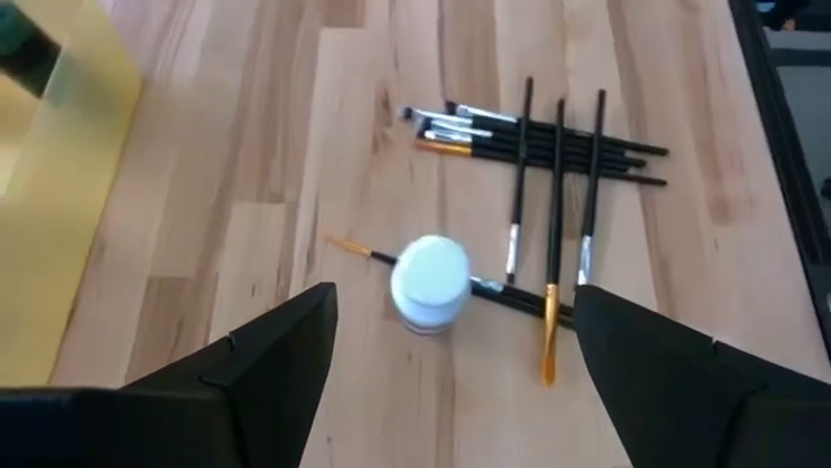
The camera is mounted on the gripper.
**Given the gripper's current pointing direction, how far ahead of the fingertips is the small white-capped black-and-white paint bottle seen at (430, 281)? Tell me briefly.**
Roughly 1.7 in ahead of the tips.

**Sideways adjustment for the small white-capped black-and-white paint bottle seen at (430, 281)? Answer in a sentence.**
I'd say 0.2 in left.

